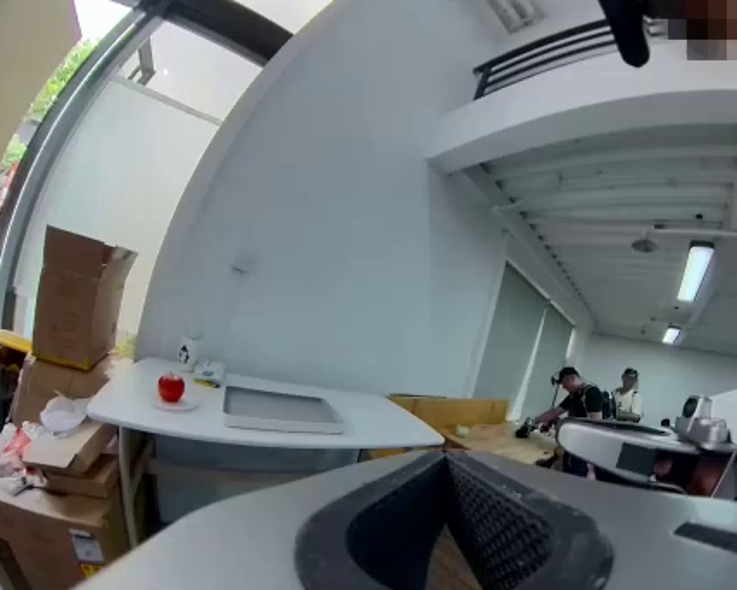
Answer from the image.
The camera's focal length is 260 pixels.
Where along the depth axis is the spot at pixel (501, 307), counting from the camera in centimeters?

253

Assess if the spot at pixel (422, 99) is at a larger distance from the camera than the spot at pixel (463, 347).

No.

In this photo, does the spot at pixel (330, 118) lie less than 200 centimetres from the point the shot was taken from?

Yes.

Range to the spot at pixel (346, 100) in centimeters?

136

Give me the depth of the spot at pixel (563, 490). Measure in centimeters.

5

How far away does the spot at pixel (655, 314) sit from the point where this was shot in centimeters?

243

